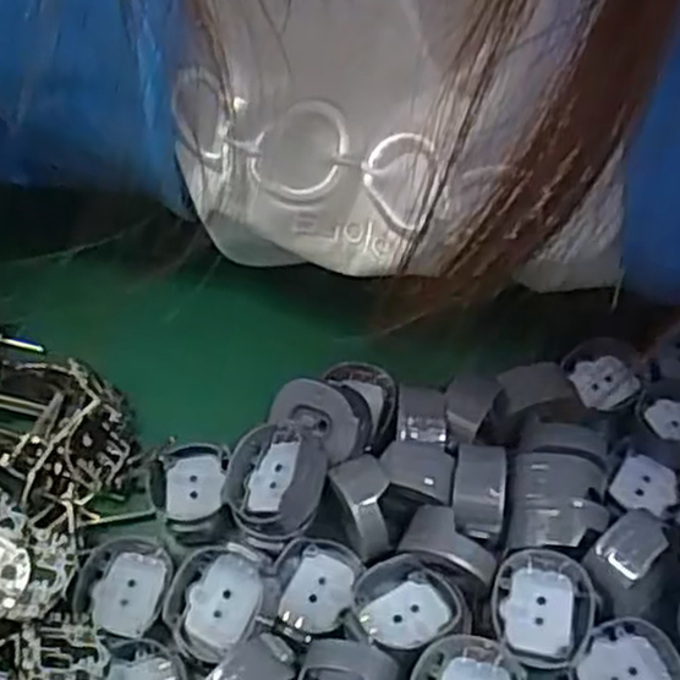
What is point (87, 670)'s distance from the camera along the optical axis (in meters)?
0.216

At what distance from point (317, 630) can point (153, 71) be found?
0.504 ft

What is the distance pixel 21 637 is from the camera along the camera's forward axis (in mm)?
214

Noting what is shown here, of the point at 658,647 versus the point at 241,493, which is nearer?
the point at 658,647

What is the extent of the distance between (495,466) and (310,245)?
0.083 m

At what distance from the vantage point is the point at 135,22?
21.4 centimetres

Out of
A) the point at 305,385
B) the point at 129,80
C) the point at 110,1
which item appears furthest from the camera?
the point at 305,385

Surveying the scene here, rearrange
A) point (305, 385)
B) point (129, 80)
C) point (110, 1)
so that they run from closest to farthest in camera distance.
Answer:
point (110, 1)
point (129, 80)
point (305, 385)

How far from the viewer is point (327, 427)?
0.834 ft

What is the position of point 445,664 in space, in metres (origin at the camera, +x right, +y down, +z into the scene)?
(0.025, 0.077, 0.205)

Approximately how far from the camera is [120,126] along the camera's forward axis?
0.833ft

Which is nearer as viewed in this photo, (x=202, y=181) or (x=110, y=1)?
(x=110, y=1)

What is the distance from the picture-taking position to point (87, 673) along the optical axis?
0.215m

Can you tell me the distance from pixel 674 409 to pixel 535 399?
47 millimetres

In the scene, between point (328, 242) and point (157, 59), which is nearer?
point (157, 59)

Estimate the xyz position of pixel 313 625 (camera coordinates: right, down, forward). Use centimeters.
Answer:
(-0.7, 7.7, 23.5)

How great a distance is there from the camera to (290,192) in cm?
24.3

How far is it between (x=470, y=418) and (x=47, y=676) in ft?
0.417

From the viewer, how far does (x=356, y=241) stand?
25.1 centimetres

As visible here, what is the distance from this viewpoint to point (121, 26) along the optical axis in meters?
0.216

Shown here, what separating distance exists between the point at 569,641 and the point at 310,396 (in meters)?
0.097

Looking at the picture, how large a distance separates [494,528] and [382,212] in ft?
0.302

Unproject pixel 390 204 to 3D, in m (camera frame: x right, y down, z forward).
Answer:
(0.014, -0.037, 0.236)
